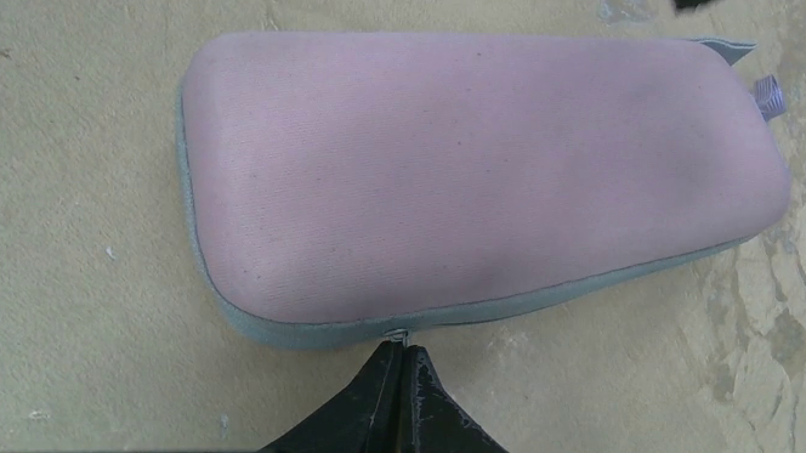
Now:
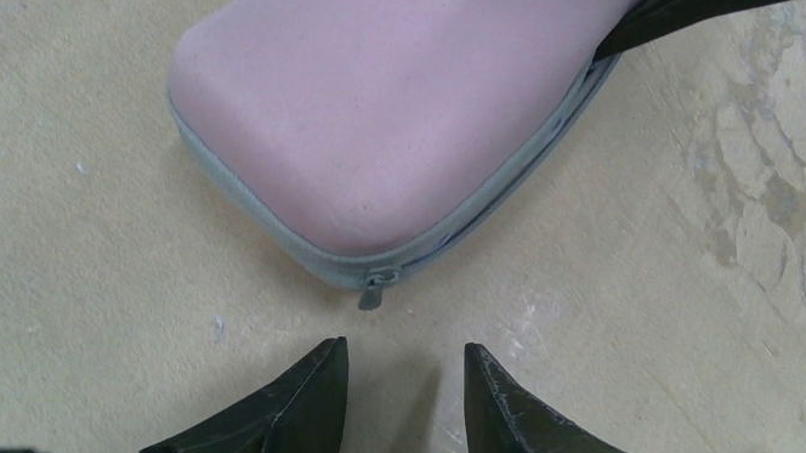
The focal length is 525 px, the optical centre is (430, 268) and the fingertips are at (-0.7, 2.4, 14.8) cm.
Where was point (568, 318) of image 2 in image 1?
[559, 444]
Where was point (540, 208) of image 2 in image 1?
[551, 329]
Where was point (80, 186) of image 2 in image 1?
[107, 271]
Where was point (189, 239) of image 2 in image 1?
[206, 335]
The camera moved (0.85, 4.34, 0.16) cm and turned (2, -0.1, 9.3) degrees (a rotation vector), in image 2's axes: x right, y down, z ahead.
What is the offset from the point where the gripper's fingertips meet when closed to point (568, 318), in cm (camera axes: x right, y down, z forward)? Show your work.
Same point in image 1: (559, 444)
Lens distortion: small
Corrected for the turn = (559, 444) rotated by (-2, 0.1, -9.3) degrees = (590, 441)
Shift in y = 441 - 318 = 123 px
Pixels from centre = 441 - 268 = 173 px
Depth = (focal length · move down - pixels from centre · move ahead) / shift = (525 · 4.34 - 173 · 0.16) / 123 = (2278.5 - 27.68) / 123 = 2250.82 / 123 = 18.3 cm
Right of the camera = (x - centre x) · depth / focal length = (568 - 430) · 18.3 / 525 = 4.8 cm
Down from the camera = (y - centre y) · depth / focal length = (318 - 268) · 18.3 / 525 = 1.7 cm
From the fingertips = (right, down, depth) - fingertips = (4.8, 1.7, 18.3) - (-0.7, 2.4, 14.8) = (5.5, -0.7, 3.5) cm
Would the fingertips close on that exact spot? no
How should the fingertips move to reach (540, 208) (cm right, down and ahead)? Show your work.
Same point in image 1: (551, 329)
Lens distortion: small
Corrected for the turn = (551, 329) rotated by (-2, 0.1, -9.3) degrees = (562, 327)
Shift in y = 327 - 208 = 119 px
Pixels from centre = 327 - 268 = 59 px
Depth = (focal length · move down - pixels from centre · move ahead) / shift = (525 · 4.34 - 59 · 0.16) / 119 = (2278.5 - 9.44) / 119 = 2269.06 / 119 = 19.1 cm
Right of the camera = (x - centre x) · depth / focal length = (540 - 430) · 19.1 / 525 = 4.0 cm
Down from the camera = (y - centre y) · depth / focal length = (208 - 268) · 19.1 / 525 = -2.2 cm
From the fingertips = (right, down, depth) - fingertips = (4.0, -2.2, 19.1) - (-0.7, 2.4, 14.8) = (4.7, -4.6, 4.3) cm
Would the fingertips close on that exact spot? no
